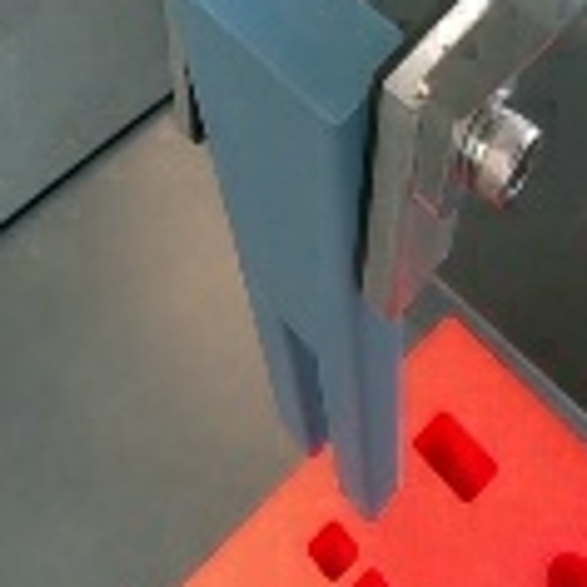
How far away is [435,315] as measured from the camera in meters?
0.480

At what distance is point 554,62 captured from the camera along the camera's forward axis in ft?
1.284

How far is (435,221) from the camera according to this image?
122mm

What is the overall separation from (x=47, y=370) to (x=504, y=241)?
27.4 centimetres

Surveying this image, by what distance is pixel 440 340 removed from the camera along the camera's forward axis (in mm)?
398

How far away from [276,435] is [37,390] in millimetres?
144

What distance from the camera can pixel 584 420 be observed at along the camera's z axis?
44.0 cm

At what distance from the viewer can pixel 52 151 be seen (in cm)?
53.9

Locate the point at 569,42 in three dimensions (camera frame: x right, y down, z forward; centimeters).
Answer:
(13.3, -9.1, 38.2)

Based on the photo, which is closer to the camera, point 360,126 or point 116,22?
point 360,126

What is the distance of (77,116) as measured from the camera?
0.550 metres

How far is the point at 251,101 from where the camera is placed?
0.124 m

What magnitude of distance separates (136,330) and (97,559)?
0.115 m

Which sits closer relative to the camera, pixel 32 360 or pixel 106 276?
pixel 32 360

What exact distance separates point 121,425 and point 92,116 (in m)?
0.197

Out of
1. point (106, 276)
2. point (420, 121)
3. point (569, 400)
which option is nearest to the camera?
point (420, 121)

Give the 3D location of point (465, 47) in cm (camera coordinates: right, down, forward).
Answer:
(2.3, -2.4, 10.5)

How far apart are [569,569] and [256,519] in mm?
142

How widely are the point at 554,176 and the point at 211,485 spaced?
219mm

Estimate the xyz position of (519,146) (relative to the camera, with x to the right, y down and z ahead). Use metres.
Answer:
(0.030, -0.014, 0.104)

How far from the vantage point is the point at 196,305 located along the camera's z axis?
0.483 metres

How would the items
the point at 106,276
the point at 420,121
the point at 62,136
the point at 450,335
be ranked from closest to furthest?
the point at 420,121 → the point at 450,335 → the point at 106,276 → the point at 62,136

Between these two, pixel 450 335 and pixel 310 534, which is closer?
pixel 310 534
